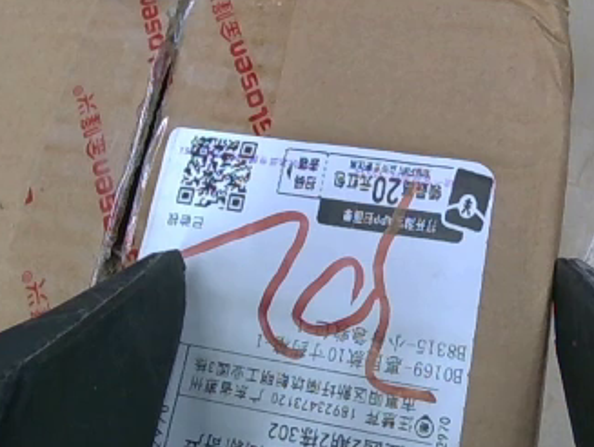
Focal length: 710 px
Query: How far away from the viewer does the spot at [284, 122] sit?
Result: Roughly 157 millimeters.
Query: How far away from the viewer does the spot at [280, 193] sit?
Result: Roughly 154 millimeters.
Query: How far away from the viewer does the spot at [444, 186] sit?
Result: Roughly 145 millimeters.
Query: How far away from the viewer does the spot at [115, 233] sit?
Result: Roughly 161 millimeters.
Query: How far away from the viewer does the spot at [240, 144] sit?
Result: Roughly 158 millimeters.
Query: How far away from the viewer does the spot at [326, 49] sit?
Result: Roughly 158 millimeters.
